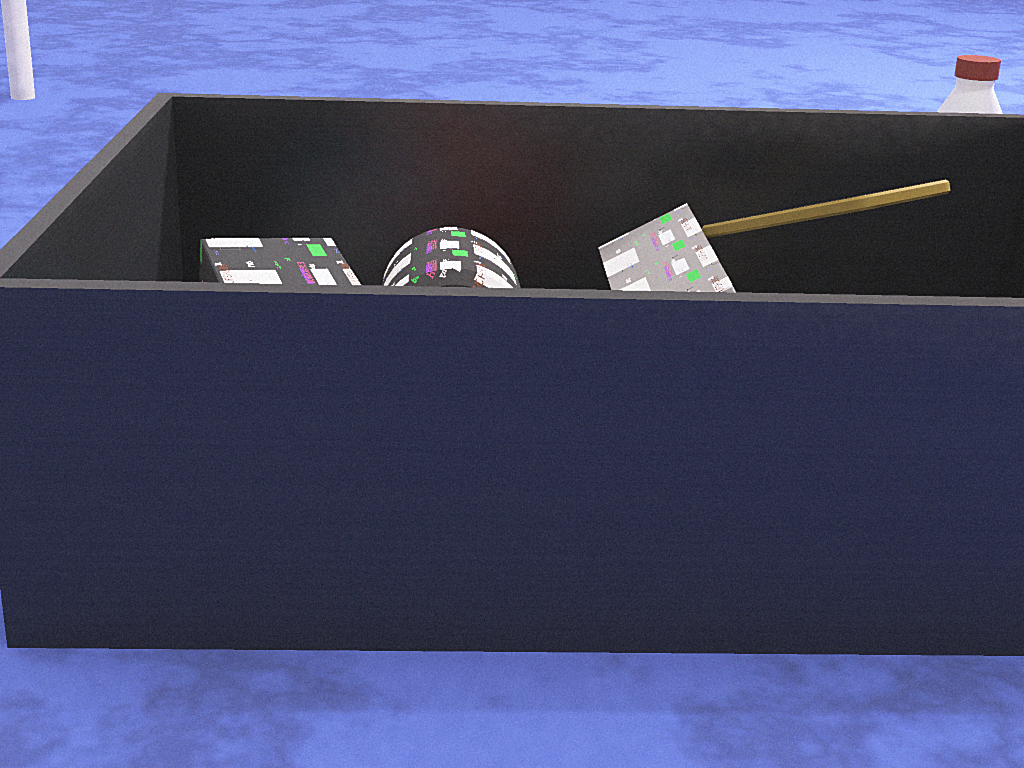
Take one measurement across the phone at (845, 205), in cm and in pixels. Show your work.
True size ≈ 15.7 cm
Opposite edges: (703, 232), (949, 186)
Size in pixels = √((949 − 703)² + (232 − 186)²) = 250 px
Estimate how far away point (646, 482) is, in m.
0.614
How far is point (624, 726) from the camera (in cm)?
59.5
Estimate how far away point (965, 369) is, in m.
0.598
